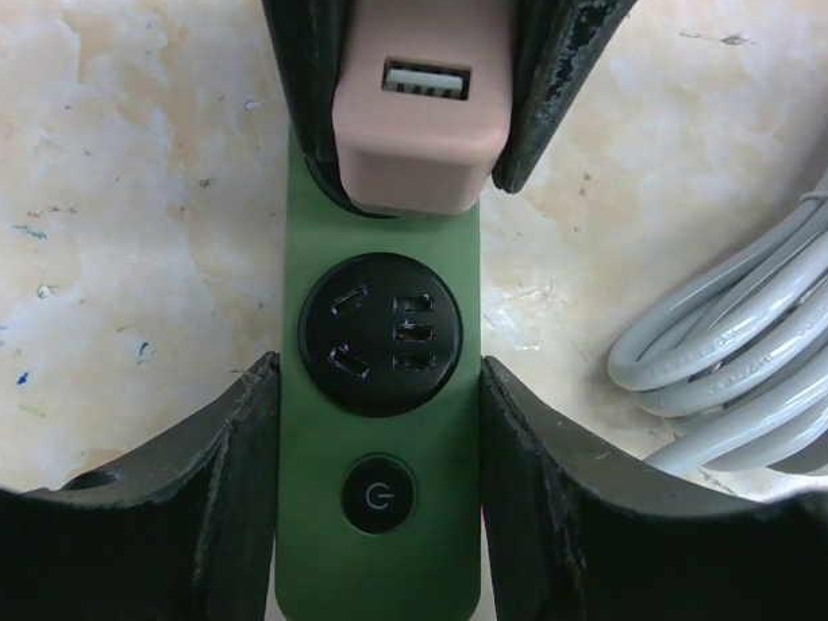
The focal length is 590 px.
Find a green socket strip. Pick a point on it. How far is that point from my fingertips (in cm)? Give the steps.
Where the fingertips would meet: at (382, 372), depth ≈ 14.9 cm
Green socket strip: at (354, 574), depth ≈ 12.4 cm
Ahead = object depth − fingertip depth = 12.4 − 14.9 = -2.5 cm
Right of the fingertips ≈ -0.6 cm
Down from the fingertips ≈ 4.0 cm
Distance = √(ahead² + right² + down²) = √((-2.5)² + (-0.6)² + 4.0²) = 4.8 cm
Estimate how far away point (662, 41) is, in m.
0.195
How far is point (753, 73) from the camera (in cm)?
19.3
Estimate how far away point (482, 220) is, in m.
0.178
